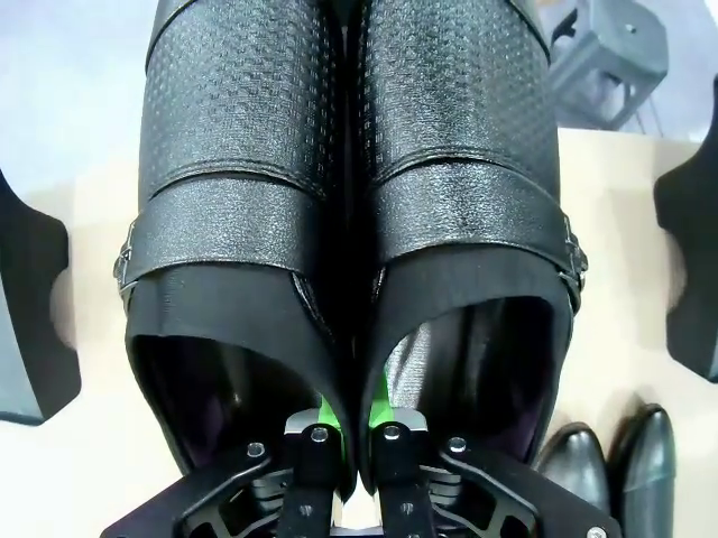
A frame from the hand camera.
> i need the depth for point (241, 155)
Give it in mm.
99 millimeters
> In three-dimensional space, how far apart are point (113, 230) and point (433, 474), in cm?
33.9 centimeters
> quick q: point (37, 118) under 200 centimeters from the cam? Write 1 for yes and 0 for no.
1
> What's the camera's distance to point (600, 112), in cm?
111.2 centimeters
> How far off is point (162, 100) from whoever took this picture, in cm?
10.5 centimeters
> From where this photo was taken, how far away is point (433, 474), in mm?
93 millimeters
